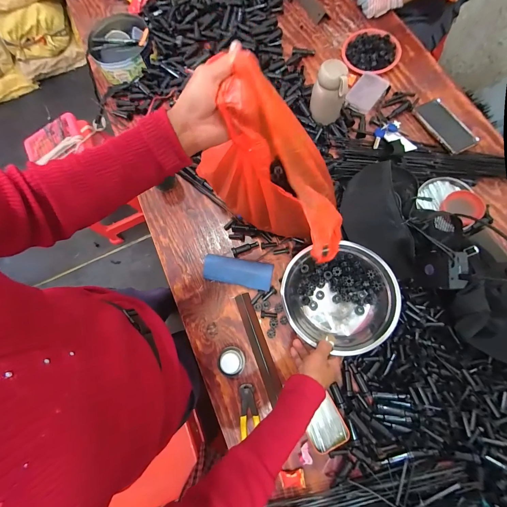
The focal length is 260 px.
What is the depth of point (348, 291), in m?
0.494
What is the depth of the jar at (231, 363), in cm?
55.2
